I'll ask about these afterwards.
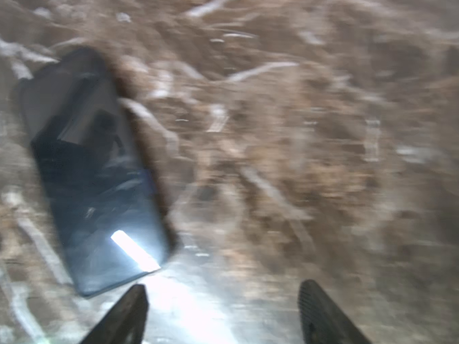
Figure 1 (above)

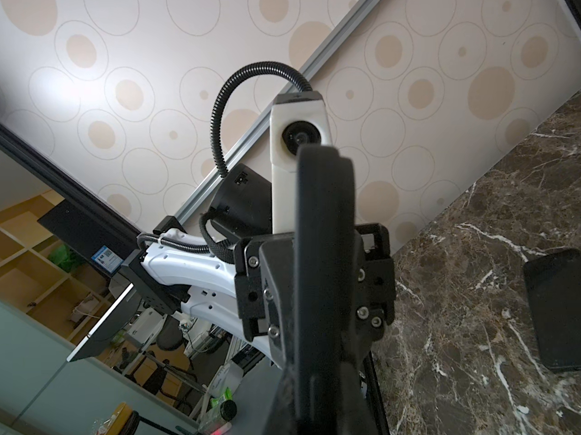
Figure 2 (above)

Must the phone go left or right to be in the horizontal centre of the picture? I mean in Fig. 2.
left
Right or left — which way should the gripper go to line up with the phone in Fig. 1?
left
